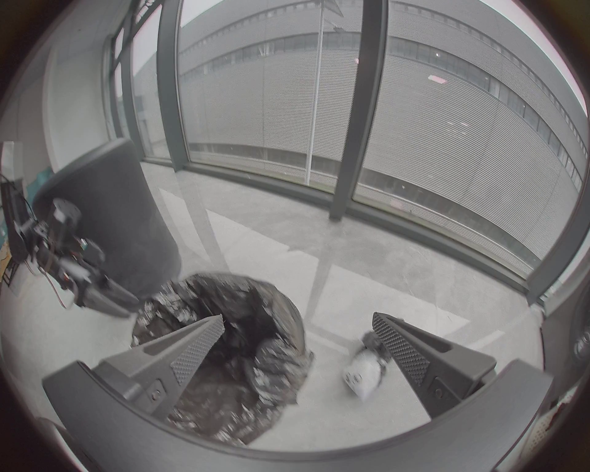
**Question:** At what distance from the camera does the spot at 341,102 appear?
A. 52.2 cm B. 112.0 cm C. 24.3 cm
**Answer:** A

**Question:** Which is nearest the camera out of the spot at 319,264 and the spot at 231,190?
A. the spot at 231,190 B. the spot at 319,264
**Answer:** B

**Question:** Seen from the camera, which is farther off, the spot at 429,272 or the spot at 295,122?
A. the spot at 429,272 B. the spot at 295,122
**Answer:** B

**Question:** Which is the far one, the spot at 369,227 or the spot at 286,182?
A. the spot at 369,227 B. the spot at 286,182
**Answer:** B

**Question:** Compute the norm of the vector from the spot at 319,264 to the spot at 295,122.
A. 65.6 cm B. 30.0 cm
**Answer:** A

